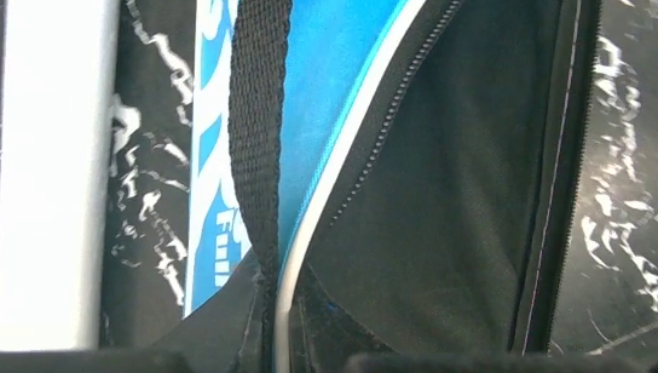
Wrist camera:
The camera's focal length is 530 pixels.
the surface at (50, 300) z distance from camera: 0.32 meters.
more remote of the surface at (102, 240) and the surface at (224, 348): The surface at (102, 240).
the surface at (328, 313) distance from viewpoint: 0.10 meters.
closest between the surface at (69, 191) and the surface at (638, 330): The surface at (69, 191).
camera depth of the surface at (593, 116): 0.35 meters.
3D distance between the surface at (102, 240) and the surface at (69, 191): 0.04 meters.
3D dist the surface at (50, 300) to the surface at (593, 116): 0.37 meters.
